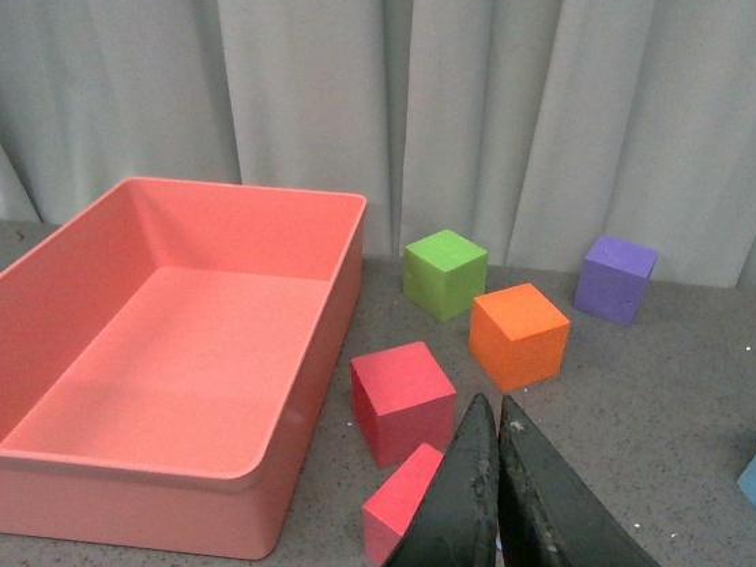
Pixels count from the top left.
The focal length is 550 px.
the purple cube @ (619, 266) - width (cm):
6
